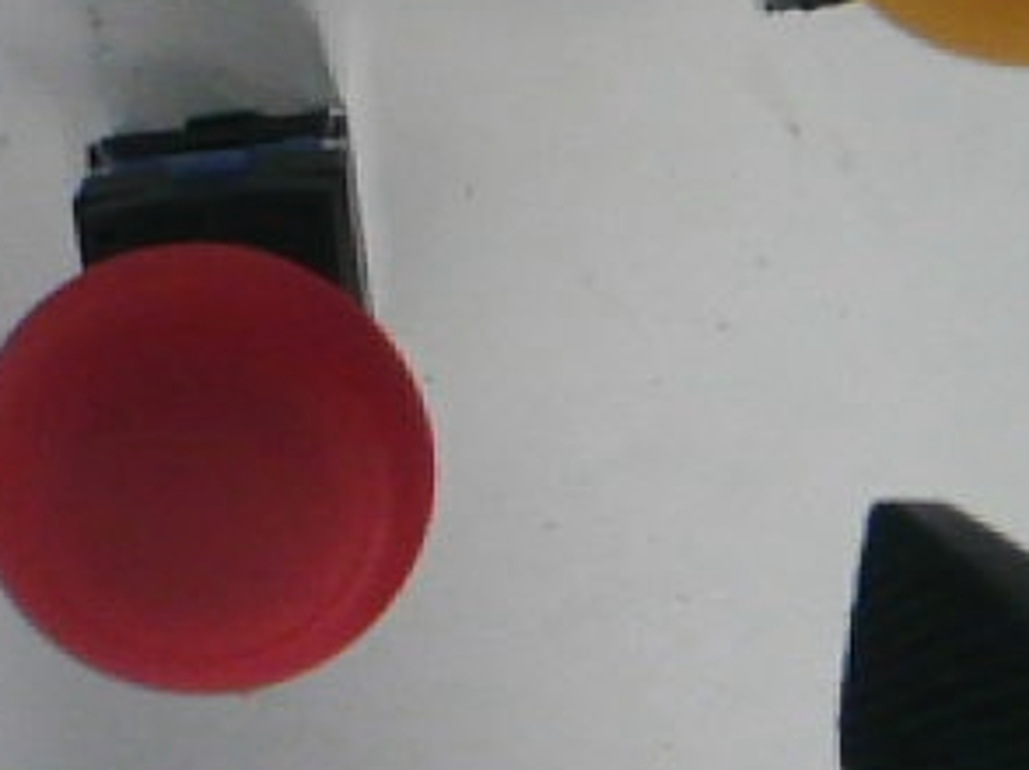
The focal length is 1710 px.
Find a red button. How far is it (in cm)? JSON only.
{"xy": [204, 435], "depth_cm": 13.6}
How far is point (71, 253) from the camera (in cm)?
21.2
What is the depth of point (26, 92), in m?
0.207
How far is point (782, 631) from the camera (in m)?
0.221
